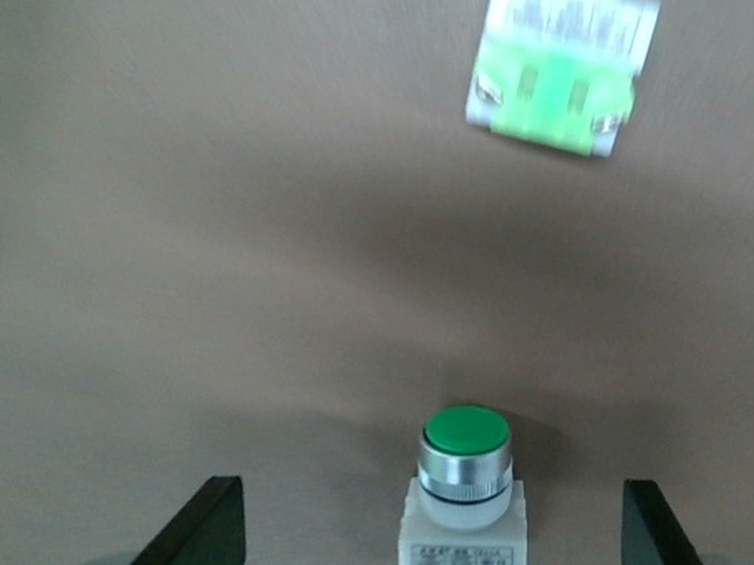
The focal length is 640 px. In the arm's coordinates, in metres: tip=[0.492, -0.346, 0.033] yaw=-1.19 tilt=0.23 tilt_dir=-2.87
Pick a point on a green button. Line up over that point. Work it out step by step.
Green button: pixel (461, 429)
Going straight down, the gripper lands at: (442, 438)
Error right in the picture: about 0.005 m
Error up in the picture: about 0.000 m
Picture right, in the arm's axes = (cos(yaw), sin(yaw)) = (cos(-1.19), sin(-1.19)) = (0.372, -0.928)
Picture up, in the arm's axes = (-sin(yaw), cos(yaw)) = (0.928, 0.372)
Move = error right * picture right + error up * picture up = 0.005 * (0.372, -0.928) + 0.000 * (0.928, 0.372) = (0.002, -0.005) m
Target = tip + move = (0.492, -0.346) + (0.002, -0.005) = (0.494, -0.351) m
Distance to move = sqrt(0.002^2 + (-0.005)^2) = 0.005 m
Lined up before moving (within 0.02 m)? 0.005 < 0.02, so yes
